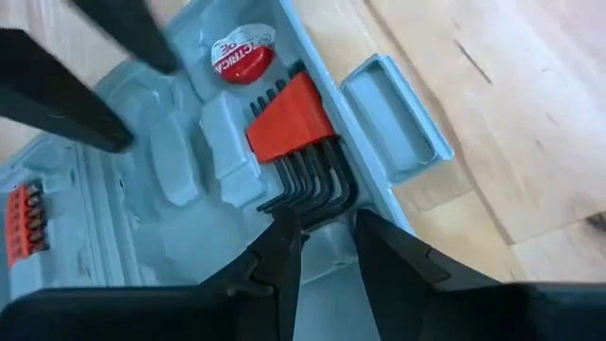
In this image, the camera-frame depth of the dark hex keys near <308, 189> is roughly 121 mm.
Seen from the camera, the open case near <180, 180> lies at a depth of 148 mm.
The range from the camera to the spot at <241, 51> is 141 mm.
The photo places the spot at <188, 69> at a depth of 158 mm.
